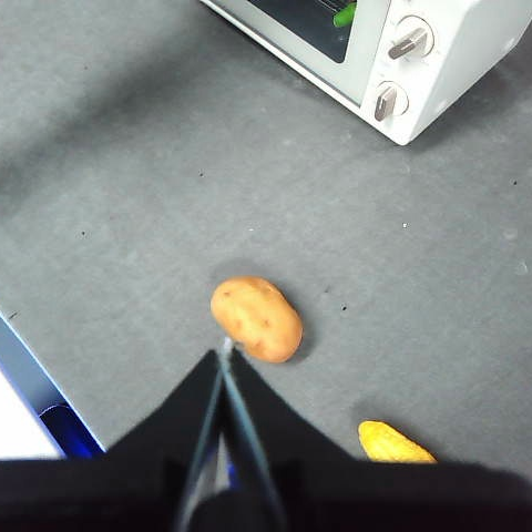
the potato seen at 249,307 length: 8.8 cm
width (the potato seen at 249,307): 5.8 cm
the potato seen at 249,307 camera depth: 43.9 cm
